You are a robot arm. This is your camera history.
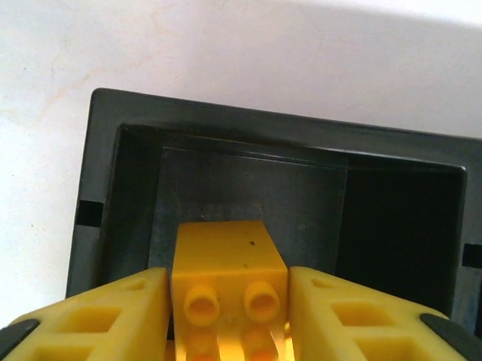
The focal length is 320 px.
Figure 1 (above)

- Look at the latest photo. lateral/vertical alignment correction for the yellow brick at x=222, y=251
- 2 mm left, then 11 mm up
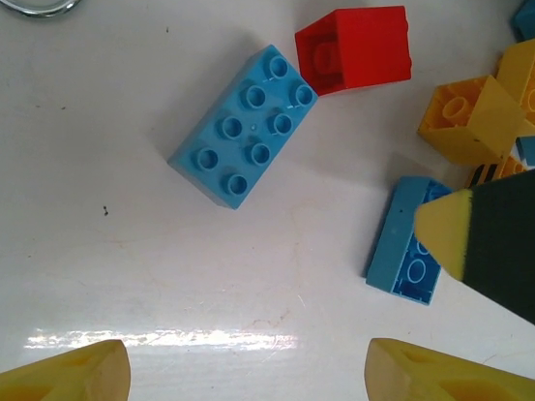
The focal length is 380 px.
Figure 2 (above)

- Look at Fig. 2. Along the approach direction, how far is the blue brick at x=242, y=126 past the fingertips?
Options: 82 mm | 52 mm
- 82 mm
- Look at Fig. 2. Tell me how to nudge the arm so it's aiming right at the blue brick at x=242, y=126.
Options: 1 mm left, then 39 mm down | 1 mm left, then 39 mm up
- 1 mm left, then 39 mm up
